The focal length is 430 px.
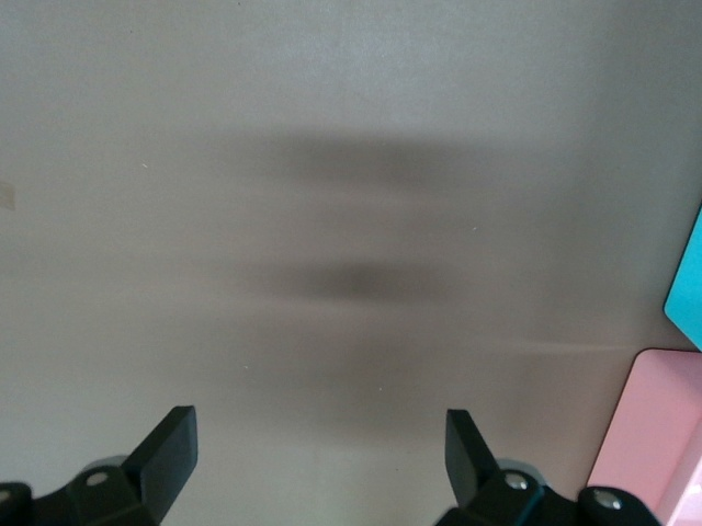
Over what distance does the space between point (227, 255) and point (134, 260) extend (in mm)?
81

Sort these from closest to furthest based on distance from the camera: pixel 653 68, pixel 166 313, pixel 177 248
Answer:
pixel 653 68
pixel 177 248
pixel 166 313

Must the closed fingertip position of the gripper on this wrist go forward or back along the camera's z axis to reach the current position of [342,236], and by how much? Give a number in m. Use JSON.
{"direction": "forward", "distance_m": 0.177}

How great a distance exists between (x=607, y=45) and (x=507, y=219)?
0.13 meters

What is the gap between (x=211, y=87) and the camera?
301 millimetres

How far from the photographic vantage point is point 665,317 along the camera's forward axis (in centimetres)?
35.5

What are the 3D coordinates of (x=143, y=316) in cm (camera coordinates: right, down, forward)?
(-18.7, 4.6, 37.6)

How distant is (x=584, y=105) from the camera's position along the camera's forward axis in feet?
0.97

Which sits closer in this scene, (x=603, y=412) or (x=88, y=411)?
(x=603, y=412)

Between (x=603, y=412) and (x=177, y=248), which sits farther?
(x=603, y=412)

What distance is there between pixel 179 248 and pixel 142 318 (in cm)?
8.1

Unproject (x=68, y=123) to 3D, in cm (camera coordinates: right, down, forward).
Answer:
(-21.3, -10.6, 31.5)

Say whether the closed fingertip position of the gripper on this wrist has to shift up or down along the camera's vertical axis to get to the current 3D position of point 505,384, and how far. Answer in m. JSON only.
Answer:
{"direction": "down", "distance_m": 0.050}

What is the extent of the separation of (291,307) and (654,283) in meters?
0.30

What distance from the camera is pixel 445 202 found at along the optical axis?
1.071 feet

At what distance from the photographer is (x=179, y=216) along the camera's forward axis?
0.34 metres

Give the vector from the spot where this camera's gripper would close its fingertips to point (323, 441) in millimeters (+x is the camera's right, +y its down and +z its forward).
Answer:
(-20, 117, 259)

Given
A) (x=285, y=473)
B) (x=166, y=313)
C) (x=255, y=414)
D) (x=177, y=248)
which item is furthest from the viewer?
(x=285, y=473)

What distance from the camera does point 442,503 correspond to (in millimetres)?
449

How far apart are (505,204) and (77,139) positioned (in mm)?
330

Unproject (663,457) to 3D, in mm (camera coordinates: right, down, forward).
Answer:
(237, 148, 323)

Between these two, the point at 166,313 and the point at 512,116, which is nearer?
the point at 512,116

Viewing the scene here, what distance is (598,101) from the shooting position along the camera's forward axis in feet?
0.97

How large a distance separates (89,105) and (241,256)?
0.16 m

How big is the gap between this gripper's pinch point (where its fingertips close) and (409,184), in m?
0.21

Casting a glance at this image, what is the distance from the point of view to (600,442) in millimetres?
409

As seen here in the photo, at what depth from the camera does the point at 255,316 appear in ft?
1.22
